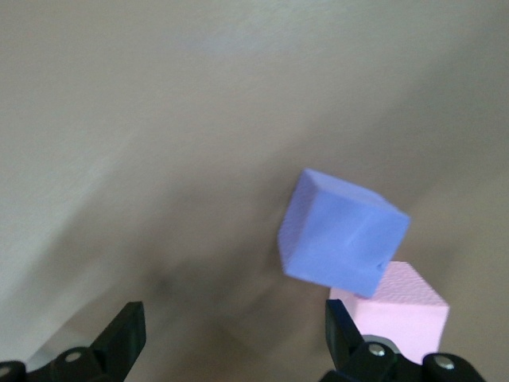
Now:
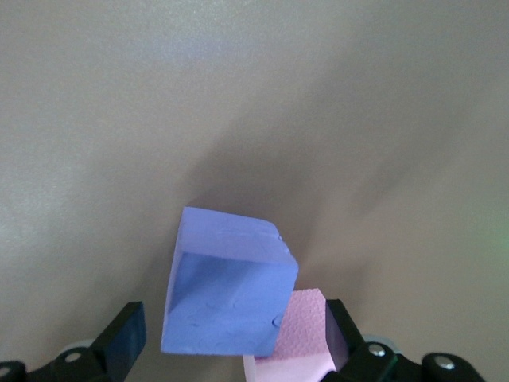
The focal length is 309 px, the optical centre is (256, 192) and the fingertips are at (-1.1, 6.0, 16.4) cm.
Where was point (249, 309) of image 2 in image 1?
[361, 251]
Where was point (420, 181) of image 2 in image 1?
out of view
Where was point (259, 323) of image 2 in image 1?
[367, 265]
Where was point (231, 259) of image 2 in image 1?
[356, 202]
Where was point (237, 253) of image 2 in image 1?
[361, 200]
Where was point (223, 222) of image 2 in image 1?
[338, 183]
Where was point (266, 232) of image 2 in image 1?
[375, 196]
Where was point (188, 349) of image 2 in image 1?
[306, 276]
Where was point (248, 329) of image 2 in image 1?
[357, 269]
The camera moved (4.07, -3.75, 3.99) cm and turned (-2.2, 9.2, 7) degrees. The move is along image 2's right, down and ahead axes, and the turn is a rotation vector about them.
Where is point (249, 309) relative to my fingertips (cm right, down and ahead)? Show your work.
Match in image 1: (361, 251)
Lens distortion: small
With the camera's turn undone = (361, 251) rotated by (2.2, -9.2, -7) degrees = (313, 227)
Shift in y = 227 - 309 = -82 px
Pixels from centre = 227 - 192 = 35 px
Depth = (focal length · move down - pixels from centre · move ahead) / shift = (309 · (-3.75) - 35 · 3.99) / (-82) = (-1158.75 - 139.65) / (-82) = -1298.4 / (-82) = 15.8 cm
Right of the camera = (x - centre x) · depth / focal length = (249 - 256) · 15.8 / 309 = -0.4 cm
Down from the camera = (y - centre y) · depth / focal length = (309 - 192) · 15.8 / 309 = 6.0 cm
Offset = (right, down, depth) - fingertips = (-0.4, 6.0, 15.8) - (-1.1, 6.0, 16.4) = (0.7, 0.0, -0.6) cm
Would the fingertips close on that exact spot? yes
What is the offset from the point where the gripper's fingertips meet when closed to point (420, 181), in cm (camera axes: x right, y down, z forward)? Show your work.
Match in image 1: out of view, so can't triangulate
Depth by eye ≈ 21.9 cm
Right of the camera = (x - centre x) · depth / focal length = (420 - 256) · 21.9 / 309 = 11.6 cm
Down from the camera = (y - centre y) · depth / focal length = (181 - 192) · 21.9 / 309 = -0.8 cm
Offset = (right, down, depth) - fingertips = (11.6, -0.8, 21.9) - (-1.1, 6.0, 16.4) = (12.7, -6.8, 5.5) cm
Would the fingertips close on that exact spot? no
